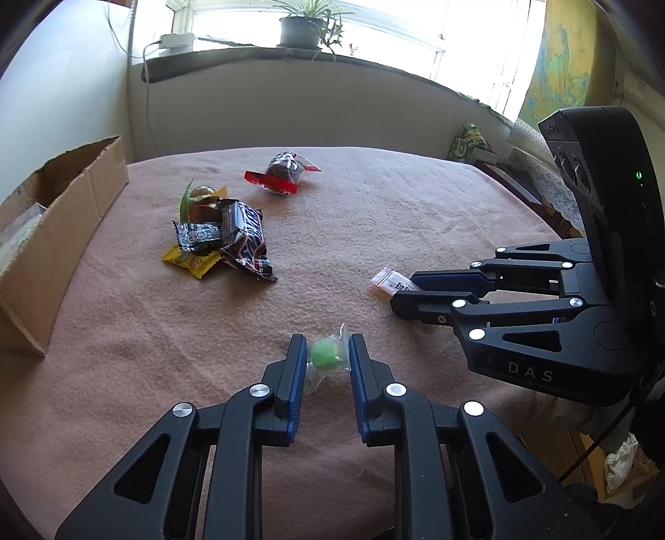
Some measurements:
[INFO] depth to pixel x=332, y=401 (cm): 11.2
[INFO] measured depth of pixel x=305, y=463 (cm): 8.9
[INFO] camera range to pixel x=481, y=254 (cm): 22.3
[INFO] which nearer pixel x=220, y=147 or pixel x=141, y=165: pixel x=141, y=165
[INFO] pixel x=333, y=207 distance from lens (cm): 23.7
